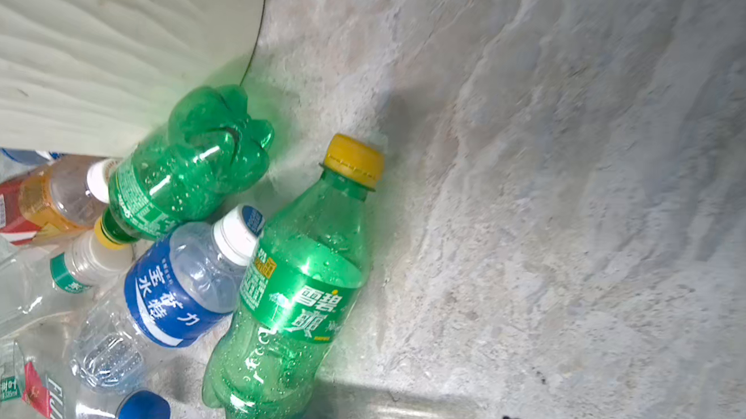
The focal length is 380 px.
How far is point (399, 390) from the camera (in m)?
0.218
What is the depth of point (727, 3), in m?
0.155
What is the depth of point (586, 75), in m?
0.178
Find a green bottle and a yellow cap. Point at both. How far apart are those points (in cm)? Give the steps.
Green bottle: at (307, 272), depth ≈ 18.1 cm
Yellow cap: at (352, 159), depth ≈ 18.6 cm
Gap across the image ≈ 5.5 cm
Depth gap = 18.6 − 18.1 = 0.5 cm
Distance = √(gap across the image² + depth gap²) = √(5.5² + 0.5²) = 5.5 cm
